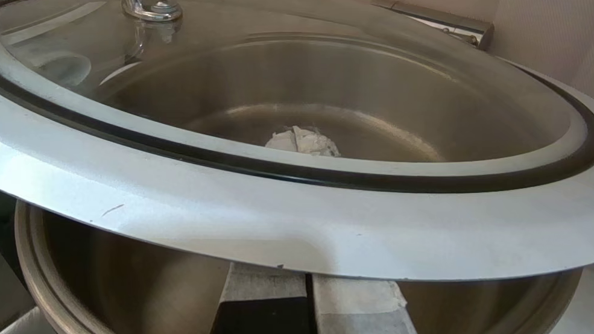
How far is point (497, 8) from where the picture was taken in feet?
1.064

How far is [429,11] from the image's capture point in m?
0.352

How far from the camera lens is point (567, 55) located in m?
0.309

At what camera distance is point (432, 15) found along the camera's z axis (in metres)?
0.346

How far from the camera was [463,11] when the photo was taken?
1.118ft

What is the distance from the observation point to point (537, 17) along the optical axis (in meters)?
0.311

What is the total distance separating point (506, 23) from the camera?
32.5 cm
